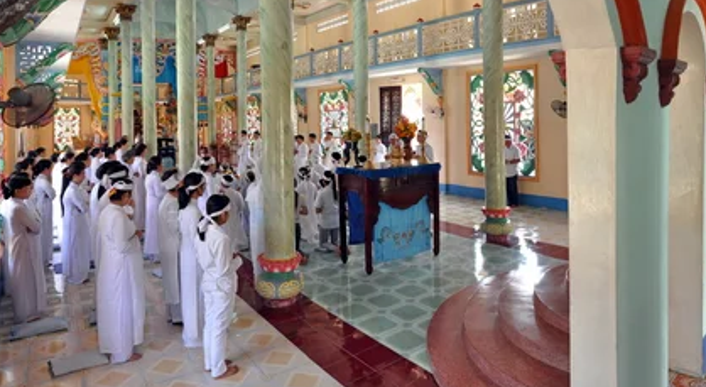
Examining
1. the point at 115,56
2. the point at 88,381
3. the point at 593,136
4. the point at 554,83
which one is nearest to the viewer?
the point at 593,136

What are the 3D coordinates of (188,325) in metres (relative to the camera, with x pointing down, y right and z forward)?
(1.29, -1.61, 5.27)

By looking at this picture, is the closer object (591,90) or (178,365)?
(591,90)

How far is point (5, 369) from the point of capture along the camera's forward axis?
15.9 ft

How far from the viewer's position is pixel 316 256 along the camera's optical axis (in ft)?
28.5

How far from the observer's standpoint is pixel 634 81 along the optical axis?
286 centimetres

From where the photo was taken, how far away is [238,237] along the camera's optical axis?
907 centimetres

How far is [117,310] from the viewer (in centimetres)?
502

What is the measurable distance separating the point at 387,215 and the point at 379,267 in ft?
2.54

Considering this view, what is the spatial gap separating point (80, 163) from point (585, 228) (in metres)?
6.77

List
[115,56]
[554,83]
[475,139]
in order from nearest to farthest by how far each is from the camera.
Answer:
[554,83] < [475,139] < [115,56]

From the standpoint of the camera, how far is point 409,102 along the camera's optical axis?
17681 millimetres

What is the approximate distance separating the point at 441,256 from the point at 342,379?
4241 millimetres

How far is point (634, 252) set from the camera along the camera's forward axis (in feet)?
10.1

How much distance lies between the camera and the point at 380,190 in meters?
7.72

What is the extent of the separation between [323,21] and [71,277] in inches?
657

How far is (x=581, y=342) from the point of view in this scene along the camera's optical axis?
296 cm

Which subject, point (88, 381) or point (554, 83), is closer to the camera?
point (88, 381)

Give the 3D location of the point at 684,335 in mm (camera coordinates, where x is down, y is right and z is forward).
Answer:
(1192, 2795, 4486)

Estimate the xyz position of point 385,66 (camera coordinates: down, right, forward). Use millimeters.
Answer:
(-3852, 1010, 16144)

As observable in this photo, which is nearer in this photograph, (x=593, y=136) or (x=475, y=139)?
(x=593, y=136)

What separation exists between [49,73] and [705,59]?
12.1m

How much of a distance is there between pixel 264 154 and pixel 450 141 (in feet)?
34.8
